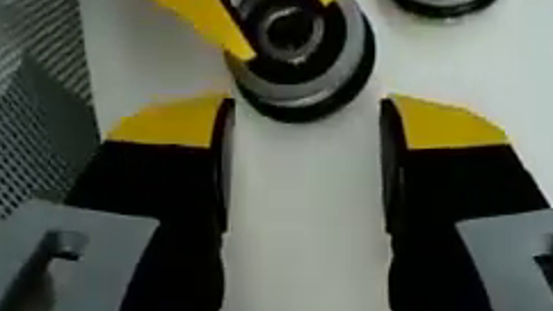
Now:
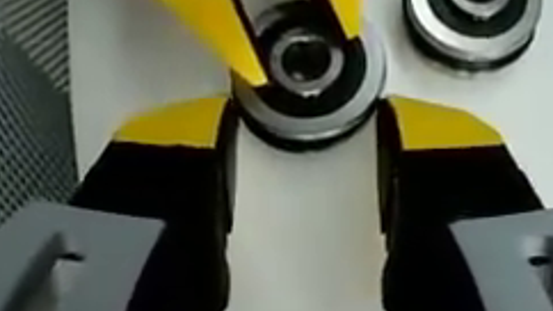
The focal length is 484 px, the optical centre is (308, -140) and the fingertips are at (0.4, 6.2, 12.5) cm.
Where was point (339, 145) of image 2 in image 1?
[331, 114]
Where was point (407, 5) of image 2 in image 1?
out of view
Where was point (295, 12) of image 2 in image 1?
out of view
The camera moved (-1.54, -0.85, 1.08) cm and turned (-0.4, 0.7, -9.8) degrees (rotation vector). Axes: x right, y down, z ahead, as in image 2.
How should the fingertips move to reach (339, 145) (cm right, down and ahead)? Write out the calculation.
Same point in image 1: (331, 114)
Lens distortion: too large to triangulate
Estimated depth: about 11.8 cm
Right of the camera: about 0.8 cm
Down from the camera: about 7.9 cm
Offset = (right, down, depth) - fingertips = (0.8, 7.9, 11.8) - (0.4, 6.2, 12.5) = (0.4, 1.7, -0.7) cm
Is that point where the fingertips would close? maybe
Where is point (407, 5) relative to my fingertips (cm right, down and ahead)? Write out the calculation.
Same point in image 1: out of view, so can't triangulate
Estimated depth: about 13.6 cm
Right of the camera: about 2.9 cm
Down from the camera: about 4.3 cm
Offset = (right, down, depth) - fingertips = (2.9, 4.3, 13.6) - (0.4, 6.2, 12.5) = (2.5, -1.9, 1.1) cm
Is that point where the fingertips would close? no
